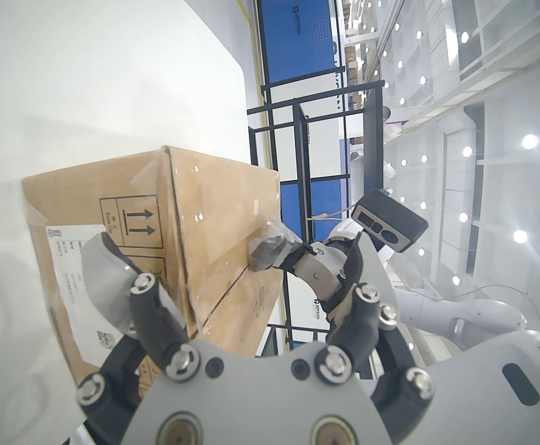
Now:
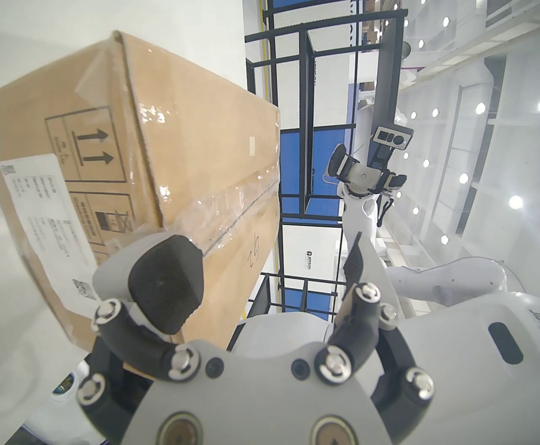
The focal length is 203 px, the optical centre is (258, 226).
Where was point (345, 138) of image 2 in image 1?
[341, 186]
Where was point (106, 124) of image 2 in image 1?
[152, 207]
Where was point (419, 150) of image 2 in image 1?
[415, 193]
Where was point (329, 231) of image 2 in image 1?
hidden
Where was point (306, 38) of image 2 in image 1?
[299, 108]
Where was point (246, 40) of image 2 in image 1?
[248, 113]
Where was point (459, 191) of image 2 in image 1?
[461, 230]
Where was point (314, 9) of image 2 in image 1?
[305, 82]
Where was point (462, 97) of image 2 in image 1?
[448, 143]
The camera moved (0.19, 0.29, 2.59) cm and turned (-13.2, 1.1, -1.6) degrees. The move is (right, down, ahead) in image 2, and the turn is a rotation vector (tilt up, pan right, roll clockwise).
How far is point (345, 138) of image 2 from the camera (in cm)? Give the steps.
Match in image 1: (341, 186)
Lens distortion: small
With the camera's turn undone = (341, 186) rotated by (13.2, -1.1, 1.6) degrees = (344, 137)
Shift in x = 344 - 345 = -1 px, too small to triangulate
Depth by eye ≈ 275.0 cm
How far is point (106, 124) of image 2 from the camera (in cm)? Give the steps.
Match in image 1: (152, 207)
Lens distortion: too large to triangulate
Depth by eye ≈ 8.3 cm
